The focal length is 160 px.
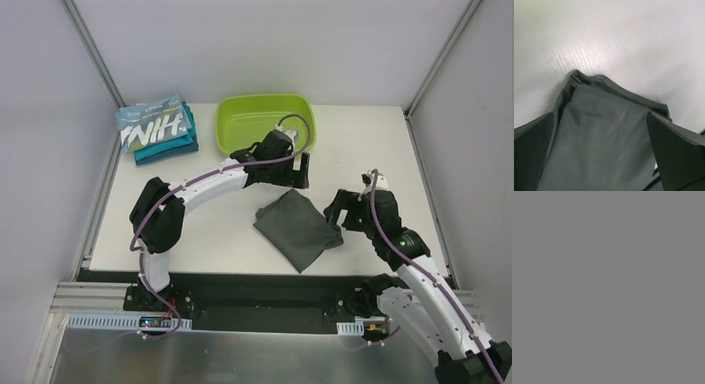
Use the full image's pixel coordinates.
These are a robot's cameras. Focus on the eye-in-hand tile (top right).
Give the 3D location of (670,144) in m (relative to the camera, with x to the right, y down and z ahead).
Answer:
(0.038, 0.031, 0.098)

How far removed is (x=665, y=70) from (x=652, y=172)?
0.719 feet

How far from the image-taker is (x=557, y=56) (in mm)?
216

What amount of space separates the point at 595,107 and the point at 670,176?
16.9 cm

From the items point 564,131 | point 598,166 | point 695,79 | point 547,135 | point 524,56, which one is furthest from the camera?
point 695,79

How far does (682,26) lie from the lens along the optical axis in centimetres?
28.9

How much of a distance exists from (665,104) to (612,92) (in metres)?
0.120

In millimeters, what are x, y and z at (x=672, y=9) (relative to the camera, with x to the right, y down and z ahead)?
(110, -149, 273)

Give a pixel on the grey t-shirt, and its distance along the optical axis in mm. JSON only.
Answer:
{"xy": [600, 147], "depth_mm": 268}

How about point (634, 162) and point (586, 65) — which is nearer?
point (586, 65)

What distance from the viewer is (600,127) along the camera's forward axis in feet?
0.859

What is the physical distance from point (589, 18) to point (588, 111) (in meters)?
0.140

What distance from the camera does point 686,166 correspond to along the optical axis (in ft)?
0.262

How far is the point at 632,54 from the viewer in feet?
0.856

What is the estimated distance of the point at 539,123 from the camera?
0.111 meters

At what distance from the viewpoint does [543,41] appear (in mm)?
205

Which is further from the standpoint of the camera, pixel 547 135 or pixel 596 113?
pixel 596 113

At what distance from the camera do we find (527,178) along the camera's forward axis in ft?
0.300
